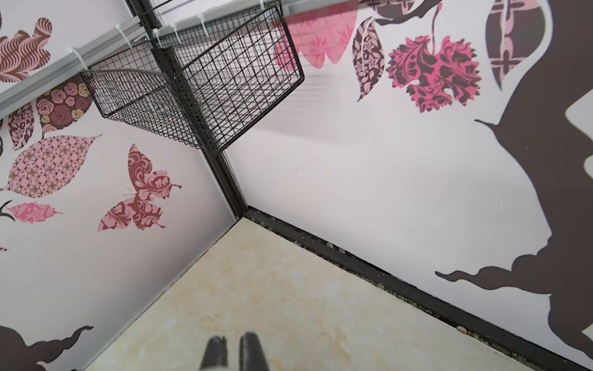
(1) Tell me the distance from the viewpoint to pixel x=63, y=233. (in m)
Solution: 0.568 m
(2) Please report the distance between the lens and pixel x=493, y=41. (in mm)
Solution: 306 mm
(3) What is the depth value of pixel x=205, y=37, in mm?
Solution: 481 mm
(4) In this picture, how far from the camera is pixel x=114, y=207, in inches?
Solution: 24.7 in
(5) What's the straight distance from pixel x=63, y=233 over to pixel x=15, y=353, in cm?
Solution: 22.1 cm
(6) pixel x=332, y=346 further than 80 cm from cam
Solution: No
